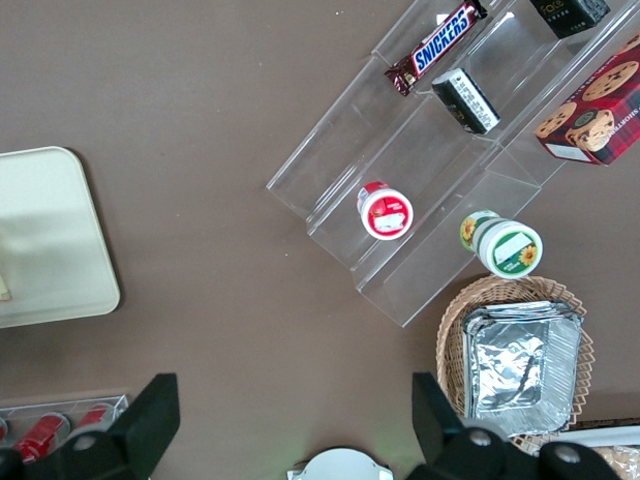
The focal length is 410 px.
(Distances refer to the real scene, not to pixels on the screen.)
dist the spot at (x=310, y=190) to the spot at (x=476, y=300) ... 0.302 meters
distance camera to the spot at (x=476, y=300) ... 0.627 meters
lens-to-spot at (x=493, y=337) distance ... 0.598 meters
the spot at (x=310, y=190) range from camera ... 0.596 meters
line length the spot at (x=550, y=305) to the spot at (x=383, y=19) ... 0.459 meters
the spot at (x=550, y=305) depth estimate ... 0.589 meters
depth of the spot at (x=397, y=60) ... 0.539 meters
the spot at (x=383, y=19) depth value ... 0.534 meters
